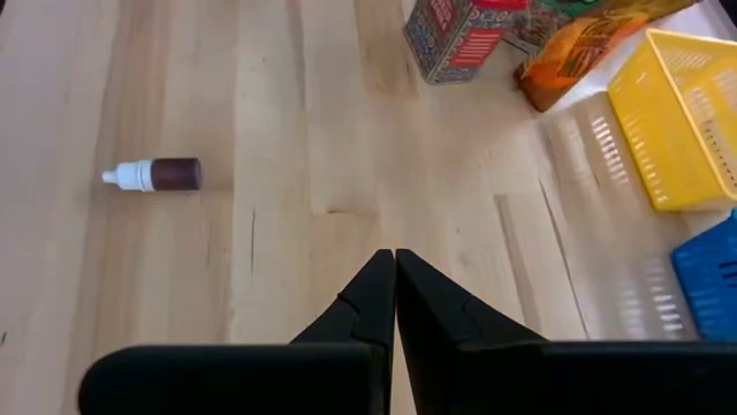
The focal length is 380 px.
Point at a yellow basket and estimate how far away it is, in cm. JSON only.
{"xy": [661, 93], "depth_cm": 28.7}
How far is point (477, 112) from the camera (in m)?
0.297
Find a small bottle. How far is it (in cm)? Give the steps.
Location: (162, 174)
Opposite edges: (103, 174), (200, 174)
Size in the image = 200 - 103 = 97 px
Actual size ≈ 4.9 cm
Depth = focal length * actual size / size in the image = 380 * 4.9 / 97 = 19.2 cm
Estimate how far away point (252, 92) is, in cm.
25.3
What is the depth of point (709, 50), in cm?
32.4
